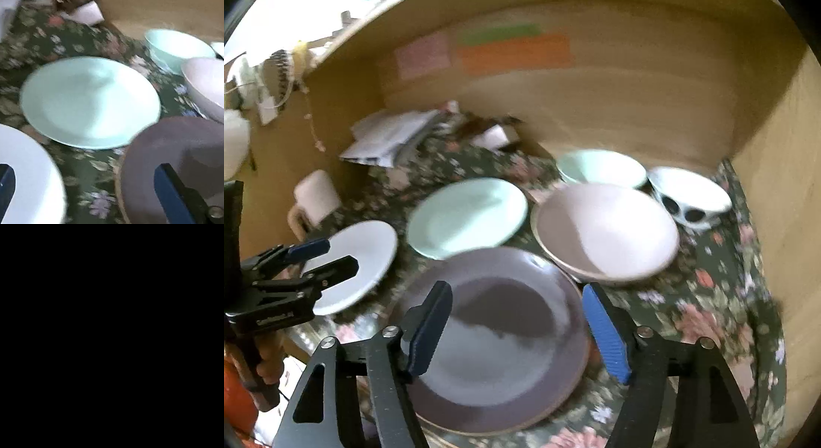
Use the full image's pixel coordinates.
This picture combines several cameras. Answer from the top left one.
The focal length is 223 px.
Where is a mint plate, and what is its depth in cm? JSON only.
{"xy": [89, 101], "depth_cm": 30.6}
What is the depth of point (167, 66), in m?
0.380
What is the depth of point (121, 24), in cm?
43.5
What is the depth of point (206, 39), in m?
0.469
